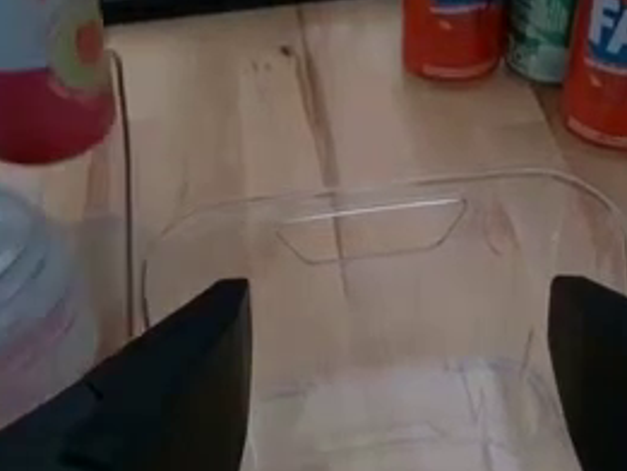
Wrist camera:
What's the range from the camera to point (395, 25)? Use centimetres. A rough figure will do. 55 centimetres.
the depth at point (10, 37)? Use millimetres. 283 millimetres.
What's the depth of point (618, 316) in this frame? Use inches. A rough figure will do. 4 inches.
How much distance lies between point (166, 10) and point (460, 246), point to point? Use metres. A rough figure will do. 0.30 metres.
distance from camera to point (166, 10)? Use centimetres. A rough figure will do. 57 centimetres.
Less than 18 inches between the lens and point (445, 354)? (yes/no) Yes.
